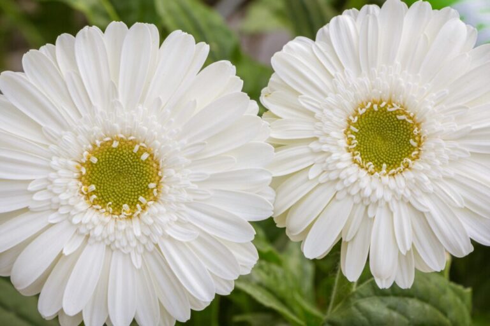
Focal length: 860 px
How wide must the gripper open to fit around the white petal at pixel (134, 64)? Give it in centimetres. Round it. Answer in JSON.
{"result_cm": 1}

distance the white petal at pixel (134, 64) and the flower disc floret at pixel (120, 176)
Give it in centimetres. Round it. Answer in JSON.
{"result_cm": 4}

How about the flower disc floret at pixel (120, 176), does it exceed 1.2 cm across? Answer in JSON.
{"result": true}

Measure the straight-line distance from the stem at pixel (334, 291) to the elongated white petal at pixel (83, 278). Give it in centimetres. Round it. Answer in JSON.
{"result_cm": 9}

